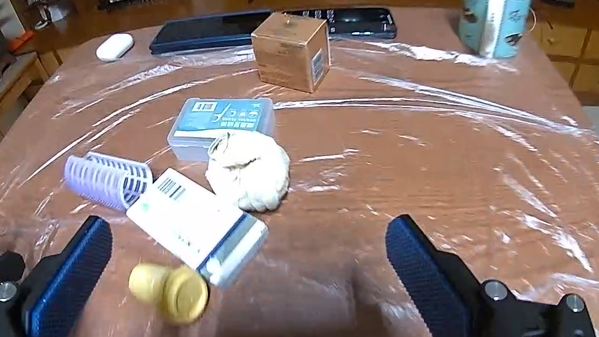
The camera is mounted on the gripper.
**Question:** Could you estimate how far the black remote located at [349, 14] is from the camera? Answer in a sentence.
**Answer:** The z-distance from the camera to the black remote located at [349, 14] is 38.7 centimetres.

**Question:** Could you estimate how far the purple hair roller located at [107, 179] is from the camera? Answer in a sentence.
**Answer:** The z-distance from the camera to the purple hair roller located at [107, 179] is 22.7 centimetres.

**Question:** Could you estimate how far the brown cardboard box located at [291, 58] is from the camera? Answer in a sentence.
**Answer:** The z-distance from the camera to the brown cardboard box located at [291, 58] is 28.7 centimetres.

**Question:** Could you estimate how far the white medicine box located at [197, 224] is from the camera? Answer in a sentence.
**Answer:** The z-distance from the camera to the white medicine box located at [197, 224] is 21.1 centimetres.

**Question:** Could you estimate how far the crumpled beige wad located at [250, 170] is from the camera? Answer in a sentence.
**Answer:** The z-distance from the camera to the crumpled beige wad located at [250, 170] is 21.7 centimetres.

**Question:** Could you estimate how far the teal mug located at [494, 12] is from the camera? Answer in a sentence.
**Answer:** The z-distance from the camera to the teal mug located at [494, 12] is 26.0 centimetres.

